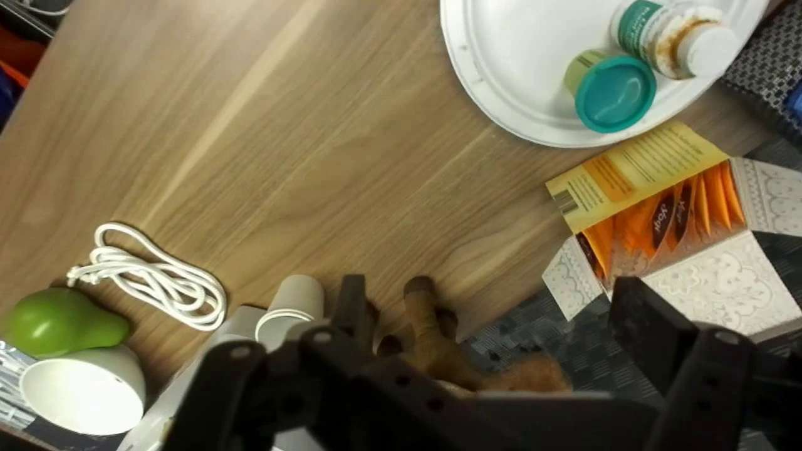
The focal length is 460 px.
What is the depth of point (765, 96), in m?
0.30
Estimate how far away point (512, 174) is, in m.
0.40
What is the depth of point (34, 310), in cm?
42.9
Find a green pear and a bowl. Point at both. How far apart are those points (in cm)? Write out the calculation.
Green pear: pixel (66, 322), depth ≈ 43.8 cm
Bowl: pixel (85, 388), depth ≈ 49.0 cm
Gap in the image plane ≈ 8.2 cm
Depth gap = 49.0 - 43.8 = 5.2 cm
Straight-line distance = sqrt(gap in the image plane^2 + depth gap^2) = sqrt(8.2^2 + 5.2^2) = 9.7 cm
